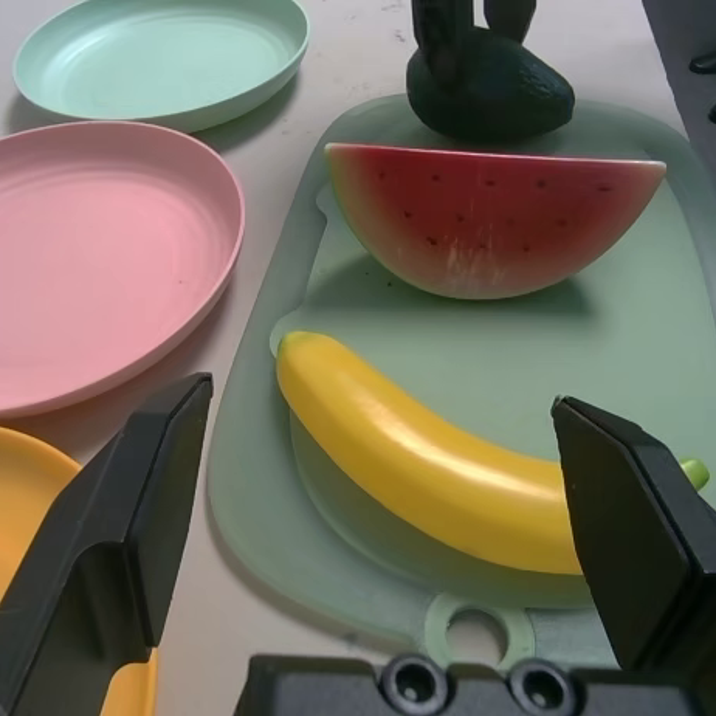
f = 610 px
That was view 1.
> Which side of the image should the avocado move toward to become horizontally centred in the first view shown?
Left.
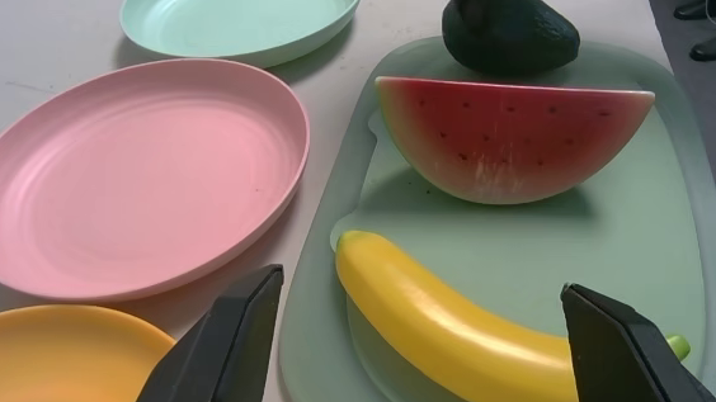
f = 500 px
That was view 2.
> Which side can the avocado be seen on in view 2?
Right.
